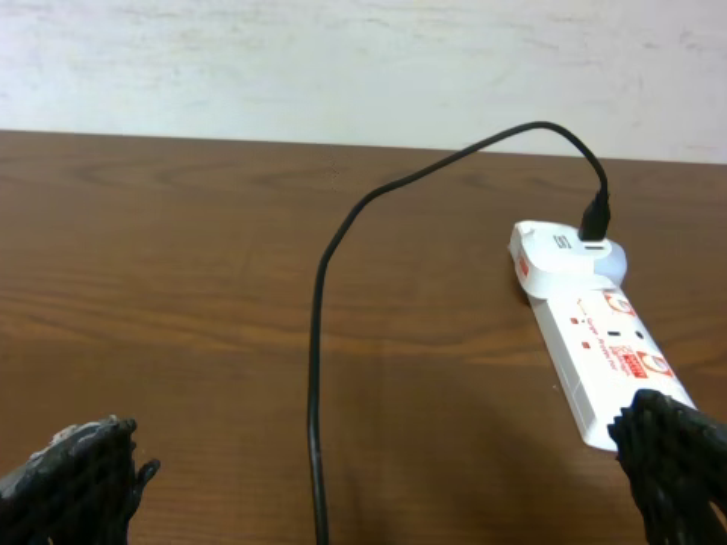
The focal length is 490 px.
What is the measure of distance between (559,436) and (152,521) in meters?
0.215

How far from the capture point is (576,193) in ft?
1.684

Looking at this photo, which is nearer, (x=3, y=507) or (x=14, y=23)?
(x=3, y=507)

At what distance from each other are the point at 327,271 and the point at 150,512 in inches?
8.28

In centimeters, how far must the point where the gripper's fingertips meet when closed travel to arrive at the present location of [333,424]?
19.0

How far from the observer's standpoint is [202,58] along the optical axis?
547 mm

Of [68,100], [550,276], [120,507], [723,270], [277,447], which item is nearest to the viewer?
[120,507]

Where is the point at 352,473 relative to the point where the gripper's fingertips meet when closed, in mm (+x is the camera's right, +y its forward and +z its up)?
(-5, 158, -69)

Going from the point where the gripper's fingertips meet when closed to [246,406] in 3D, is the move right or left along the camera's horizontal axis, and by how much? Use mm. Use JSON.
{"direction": "left", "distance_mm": 68}

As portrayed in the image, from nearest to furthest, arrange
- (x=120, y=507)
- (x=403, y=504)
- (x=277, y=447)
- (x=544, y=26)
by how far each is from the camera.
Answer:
(x=120, y=507)
(x=403, y=504)
(x=277, y=447)
(x=544, y=26)

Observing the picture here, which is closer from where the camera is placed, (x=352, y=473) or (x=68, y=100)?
(x=352, y=473)

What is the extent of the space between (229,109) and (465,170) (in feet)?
0.937

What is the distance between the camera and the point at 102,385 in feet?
0.968

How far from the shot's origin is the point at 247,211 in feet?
1.526

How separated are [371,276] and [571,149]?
35.1 centimetres

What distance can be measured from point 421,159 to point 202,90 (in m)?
0.268

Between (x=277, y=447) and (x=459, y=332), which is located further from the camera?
(x=459, y=332)

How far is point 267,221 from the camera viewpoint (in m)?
0.451

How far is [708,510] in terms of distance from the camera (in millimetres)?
74

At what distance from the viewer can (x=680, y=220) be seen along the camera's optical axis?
477mm

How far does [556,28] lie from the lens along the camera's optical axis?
20.27 inches

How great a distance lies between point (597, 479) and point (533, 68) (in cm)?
44.2

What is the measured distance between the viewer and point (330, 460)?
0.259m

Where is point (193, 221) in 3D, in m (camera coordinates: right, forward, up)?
(-0.156, 0.447, 0.046)

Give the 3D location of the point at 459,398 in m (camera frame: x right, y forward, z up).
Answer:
(0.057, 0.294, -0.075)

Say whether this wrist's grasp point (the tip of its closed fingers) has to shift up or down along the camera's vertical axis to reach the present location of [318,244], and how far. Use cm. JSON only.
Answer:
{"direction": "up", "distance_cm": 5.8}

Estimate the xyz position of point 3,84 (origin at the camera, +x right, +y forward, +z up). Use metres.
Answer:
(-0.425, 0.571, 0.223)
